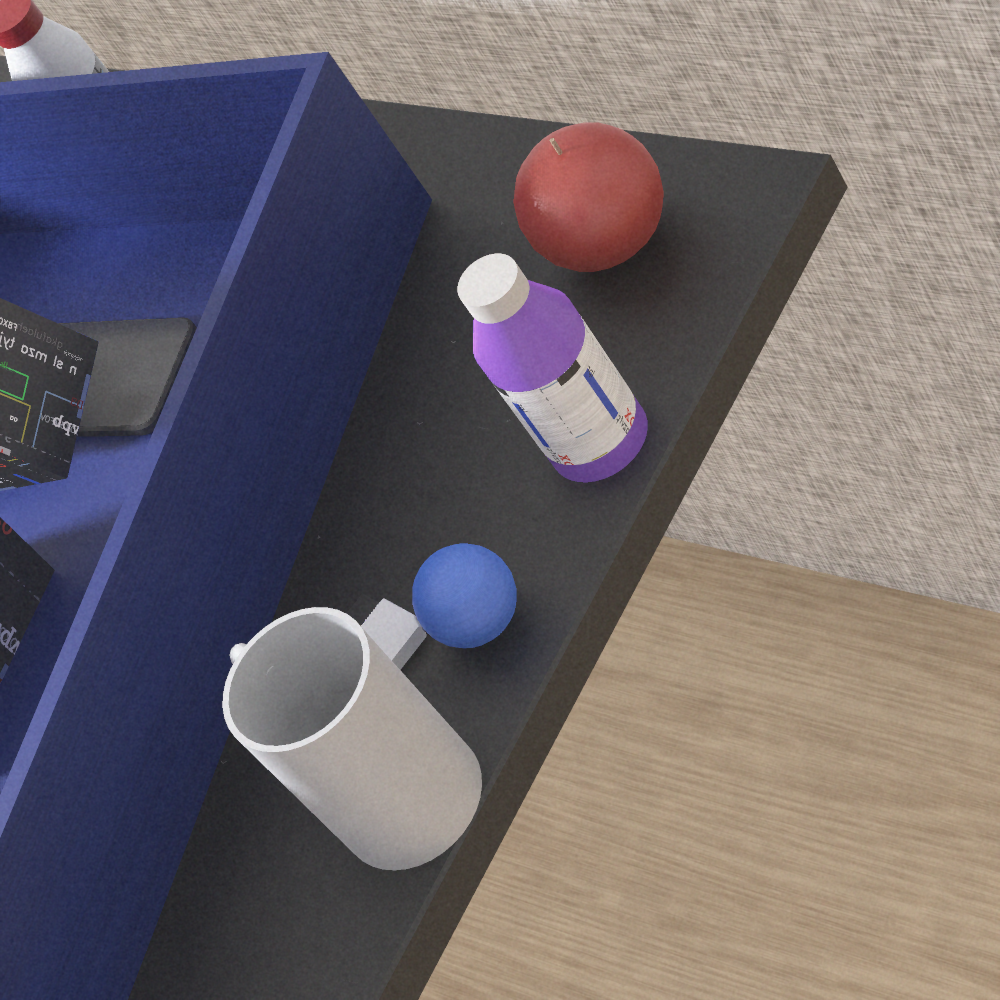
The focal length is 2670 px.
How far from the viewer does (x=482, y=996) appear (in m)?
2.235

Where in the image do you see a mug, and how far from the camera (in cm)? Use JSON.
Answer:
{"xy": [365, 757], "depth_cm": 114.0}

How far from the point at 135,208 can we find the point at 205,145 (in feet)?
0.308

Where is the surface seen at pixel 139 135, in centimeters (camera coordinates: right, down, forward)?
(-19.7, -19.9, 146.2)

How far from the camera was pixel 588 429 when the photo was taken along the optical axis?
1256mm

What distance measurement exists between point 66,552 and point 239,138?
0.240 meters

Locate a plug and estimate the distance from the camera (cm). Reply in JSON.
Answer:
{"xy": [389, 627], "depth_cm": 127.3}

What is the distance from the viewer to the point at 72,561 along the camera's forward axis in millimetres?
1408

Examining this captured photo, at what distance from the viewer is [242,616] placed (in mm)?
1304

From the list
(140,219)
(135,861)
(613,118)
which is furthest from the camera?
(613,118)

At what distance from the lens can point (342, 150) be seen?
137.5cm

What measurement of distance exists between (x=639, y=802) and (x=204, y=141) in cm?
98.3

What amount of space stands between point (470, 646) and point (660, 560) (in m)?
1.186

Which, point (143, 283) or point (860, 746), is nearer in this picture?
point (143, 283)

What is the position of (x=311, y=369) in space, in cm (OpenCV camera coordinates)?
(-9.5, -6.6, 135.3)

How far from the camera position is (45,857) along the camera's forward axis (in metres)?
1.180

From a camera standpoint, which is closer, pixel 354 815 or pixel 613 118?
pixel 354 815

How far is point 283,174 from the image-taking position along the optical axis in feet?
4.366

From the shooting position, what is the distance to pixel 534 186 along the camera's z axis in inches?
52.07
